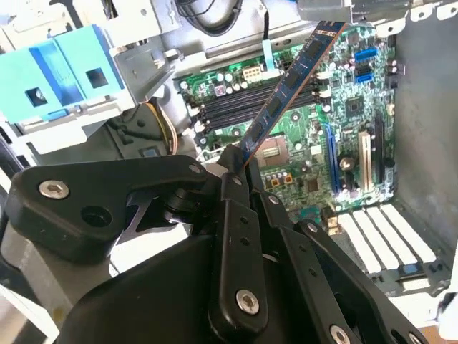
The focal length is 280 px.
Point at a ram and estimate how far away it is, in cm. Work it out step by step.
Pixel: (286, 90)
Opposite edges: (243, 153), (334, 21)
Span in the image = √((334 - 243)² + (153 - 21)²) = 160 px
Actual span ≈ 7.7 cm
Depth = focal length · actual span / span in the image = 280 · 7.7 / 160 = 13.5 cm
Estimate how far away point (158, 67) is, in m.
0.279
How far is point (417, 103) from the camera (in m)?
0.302
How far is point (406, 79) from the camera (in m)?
0.310
